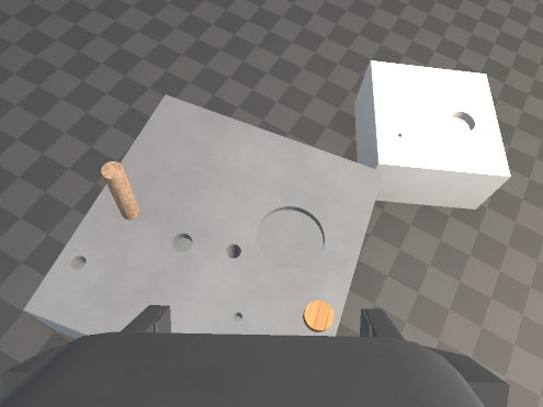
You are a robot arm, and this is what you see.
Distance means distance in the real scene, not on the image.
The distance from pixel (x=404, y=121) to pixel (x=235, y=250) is 20.3 centimeters.
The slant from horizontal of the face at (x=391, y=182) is 90 degrees.
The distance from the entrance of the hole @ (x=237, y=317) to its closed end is 1.1 centimeters.
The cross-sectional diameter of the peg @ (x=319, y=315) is 2.2 centimeters.
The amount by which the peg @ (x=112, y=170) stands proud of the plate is 5.8 centimeters.
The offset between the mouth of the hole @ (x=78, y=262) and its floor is 1.3 centimeters.
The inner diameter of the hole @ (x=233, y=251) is 1.2 centimeters.
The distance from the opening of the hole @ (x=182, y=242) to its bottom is 0.9 centimeters.
